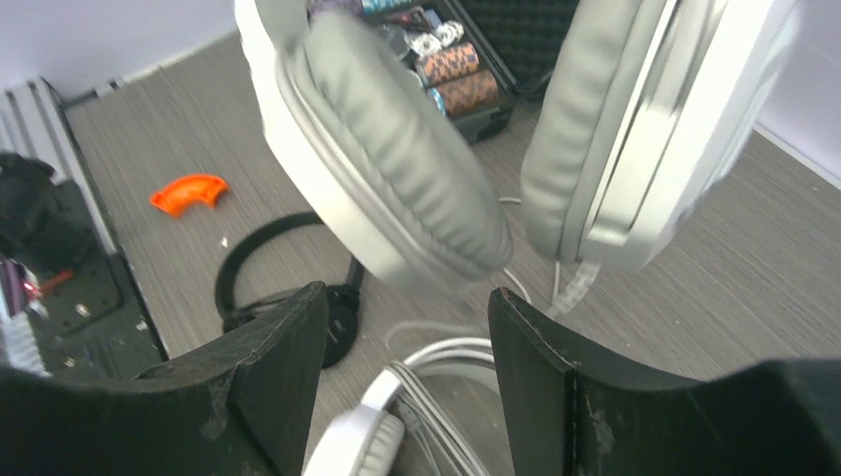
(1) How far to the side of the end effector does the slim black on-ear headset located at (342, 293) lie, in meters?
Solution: left by 0.065m
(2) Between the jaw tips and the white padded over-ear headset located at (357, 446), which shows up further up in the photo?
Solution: the jaw tips
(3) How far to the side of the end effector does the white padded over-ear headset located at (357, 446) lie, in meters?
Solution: left by 0.038m
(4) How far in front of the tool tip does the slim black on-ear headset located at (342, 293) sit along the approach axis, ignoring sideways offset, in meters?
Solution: 0.143m
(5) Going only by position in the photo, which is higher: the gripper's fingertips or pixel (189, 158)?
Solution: pixel (189, 158)
